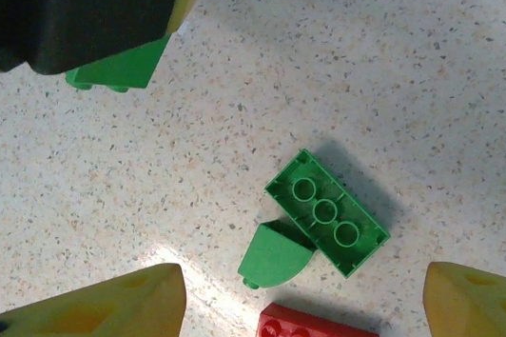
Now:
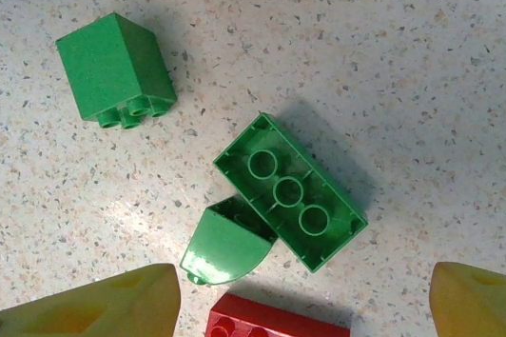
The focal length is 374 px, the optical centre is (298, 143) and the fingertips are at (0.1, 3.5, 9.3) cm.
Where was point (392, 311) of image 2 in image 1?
[415, 318]
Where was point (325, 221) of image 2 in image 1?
[355, 234]
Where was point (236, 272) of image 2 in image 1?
[282, 277]
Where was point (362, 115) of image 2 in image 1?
[383, 151]
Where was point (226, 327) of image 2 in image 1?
[274, 327]
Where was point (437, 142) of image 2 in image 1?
[445, 171]
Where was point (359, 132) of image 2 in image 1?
[381, 165]
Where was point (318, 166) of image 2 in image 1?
[348, 191]
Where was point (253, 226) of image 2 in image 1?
[296, 240]
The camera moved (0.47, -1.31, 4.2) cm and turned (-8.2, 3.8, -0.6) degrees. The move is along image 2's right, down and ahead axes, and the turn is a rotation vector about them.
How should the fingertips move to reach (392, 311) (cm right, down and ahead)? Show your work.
Match in image 1: (415, 318)
Lens distortion: small
With the camera's turn undone = (415, 318) rotated by (8.2, -3.8, 0.6) degrees = (381, 255)
Disparity in y = 255 - 311 = -56 px
Pixels from centre = 255 - 143 = 112 px
Depth = (focal length * move down - pixels from centre * move ahead) / disparity = (374 * (-1.31) - 112 * 4.2) / (-56) = (-489.94 - 470.4) / (-56) = -960.34 / (-56) = 17.1 cm
Right of the camera = (x - centre x) * depth / focal length = (392 - 298) * 17.1 / 374 = 4.3 cm
Down from the camera = (y - centre y) * depth / focal length = (311 - 143) * 17.1 / 374 = 7.7 cm
From the fingertips = (right, down, depth) - fingertips = (4.3, 7.7, 17.1) - (0.1, 3.5, 9.3) = (4.2, 4.2, 7.8) cm
Is that point where the fingertips would close? no
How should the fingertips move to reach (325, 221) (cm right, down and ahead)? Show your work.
Match in image 1: (355, 234)
Lens distortion: small
With the camera's turn undone = (355, 234) rotated by (8.2, -3.8, 0.6) degrees = (328, 179)
Disparity in y = 179 - 221 = -42 px
Pixels from centre = 179 - 143 = 36 px
Depth = (focal length * move down - pixels from centre * move ahead) / disparity = (374 * (-1.31) - 36 * 4.2) / (-42) = (-489.94 - 151.2) / (-42) = -641.14 / (-42) = 15.3 cm
Right of the camera = (x - centre x) * depth / focal length = (325 - 298) * 15.3 / 374 = 1.1 cm
Down from the camera = (y - centre y) * depth / focal length = (221 - 143) * 15.3 / 374 = 3.2 cm
From the fingertips = (right, down, depth) - fingertips = (1.1, 3.2, 15.3) - (0.1, 3.5, 9.3) = (1.0, -0.3, 6.0) cm
Is that point where the fingertips would close? no
